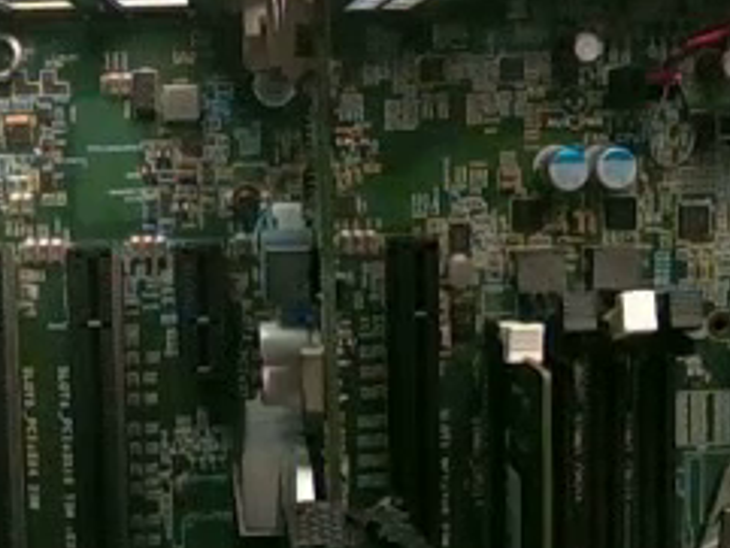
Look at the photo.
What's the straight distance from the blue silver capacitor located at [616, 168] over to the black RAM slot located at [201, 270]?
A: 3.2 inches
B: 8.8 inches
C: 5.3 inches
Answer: A
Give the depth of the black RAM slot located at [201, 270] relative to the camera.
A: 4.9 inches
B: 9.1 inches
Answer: B
